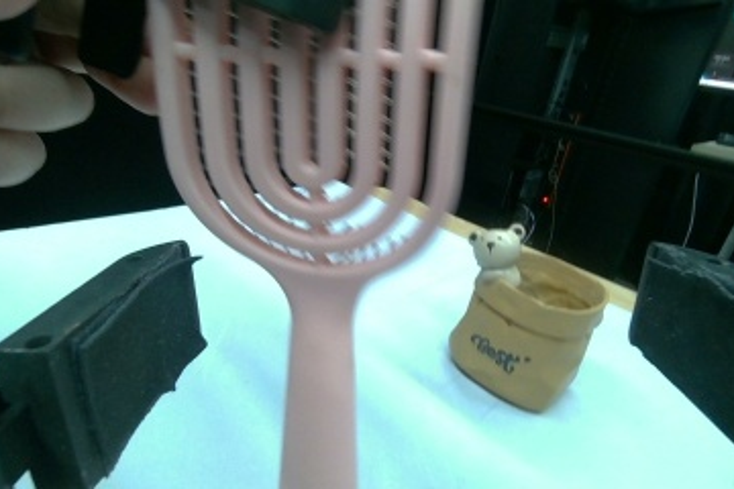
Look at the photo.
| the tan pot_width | 2.9 inches |
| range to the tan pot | 10.1 inches |
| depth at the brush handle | 4.0 inches |
